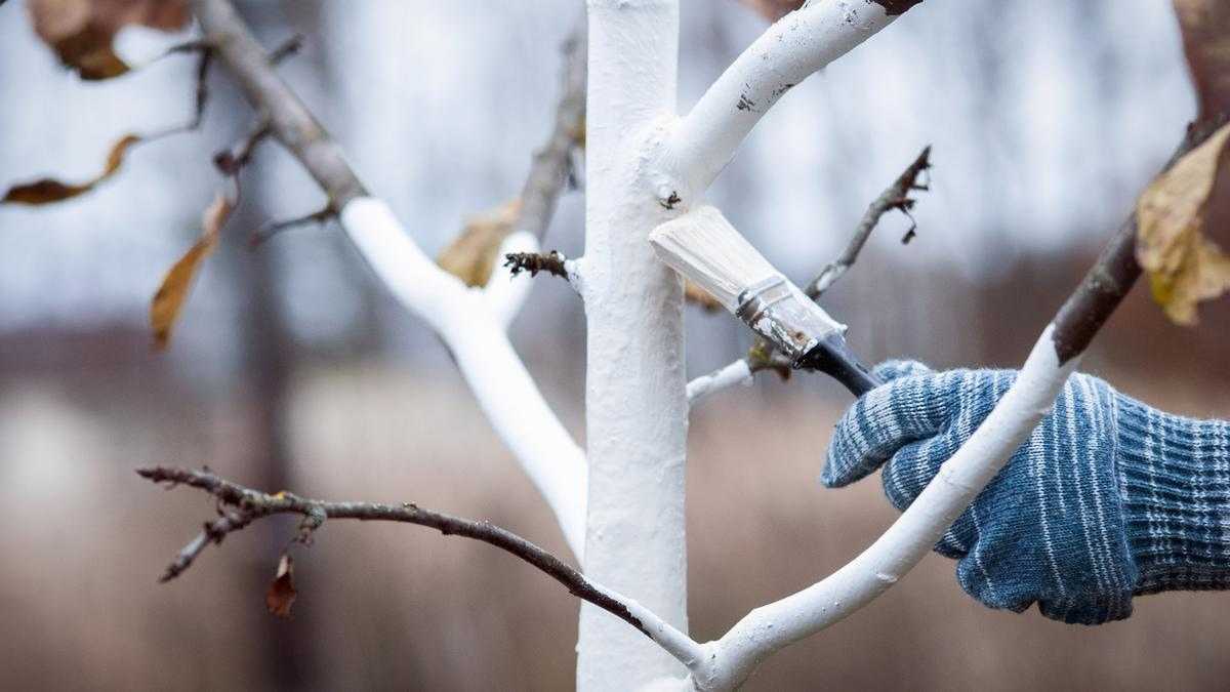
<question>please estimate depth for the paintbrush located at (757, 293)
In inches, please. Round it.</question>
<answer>34 inches</answer>
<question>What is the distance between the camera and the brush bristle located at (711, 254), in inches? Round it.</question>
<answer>35 inches</answer>
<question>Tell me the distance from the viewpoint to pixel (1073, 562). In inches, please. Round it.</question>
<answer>35 inches</answer>
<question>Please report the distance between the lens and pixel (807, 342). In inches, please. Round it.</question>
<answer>34 inches</answer>
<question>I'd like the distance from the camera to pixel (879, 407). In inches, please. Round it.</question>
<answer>35 inches</answer>
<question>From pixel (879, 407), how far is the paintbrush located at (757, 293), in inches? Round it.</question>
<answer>4 inches</answer>
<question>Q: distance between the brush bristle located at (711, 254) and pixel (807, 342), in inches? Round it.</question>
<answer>3 inches</answer>
